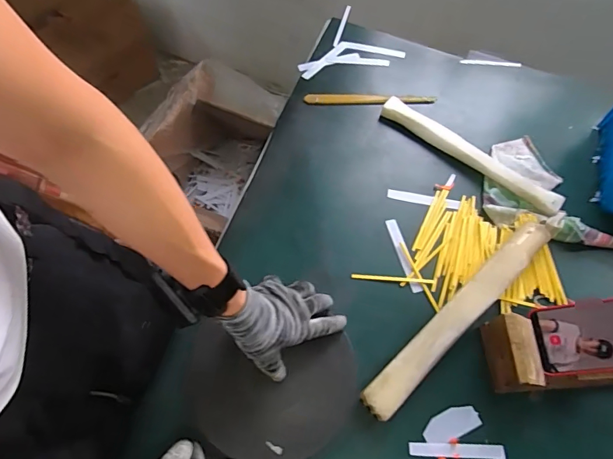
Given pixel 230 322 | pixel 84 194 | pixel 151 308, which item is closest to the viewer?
pixel 84 194

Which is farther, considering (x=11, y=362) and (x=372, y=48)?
(x=372, y=48)

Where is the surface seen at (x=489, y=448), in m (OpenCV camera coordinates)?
(0.210, 0.251, 0.500)

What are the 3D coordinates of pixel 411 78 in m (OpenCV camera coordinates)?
(0.177, -0.255, 0.734)

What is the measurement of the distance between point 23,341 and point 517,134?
0.718 metres

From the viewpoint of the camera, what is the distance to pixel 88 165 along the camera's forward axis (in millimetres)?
290

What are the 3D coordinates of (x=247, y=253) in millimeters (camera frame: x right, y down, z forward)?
(-79, 32, 584)

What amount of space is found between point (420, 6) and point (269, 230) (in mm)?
1070

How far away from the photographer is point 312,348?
0.511 metres

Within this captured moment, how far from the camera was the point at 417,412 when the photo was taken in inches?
20.10

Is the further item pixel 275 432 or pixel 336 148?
pixel 336 148

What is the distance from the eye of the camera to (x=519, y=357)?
1.587ft

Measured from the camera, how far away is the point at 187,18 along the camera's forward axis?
1.461 metres

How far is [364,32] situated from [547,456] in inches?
27.12

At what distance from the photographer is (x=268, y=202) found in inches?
24.32

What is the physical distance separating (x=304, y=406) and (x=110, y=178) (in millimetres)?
333

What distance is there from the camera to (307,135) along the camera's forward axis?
2.183ft

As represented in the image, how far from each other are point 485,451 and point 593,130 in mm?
541

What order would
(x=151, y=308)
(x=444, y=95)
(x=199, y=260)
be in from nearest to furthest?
(x=199, y=260) < (x=151, y=308) < (x=444, y=95)

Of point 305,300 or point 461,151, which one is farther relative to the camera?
point 461,151

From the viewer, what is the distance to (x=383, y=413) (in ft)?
1.583

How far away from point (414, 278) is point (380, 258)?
5.2cm

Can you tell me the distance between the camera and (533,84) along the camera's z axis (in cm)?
76.9
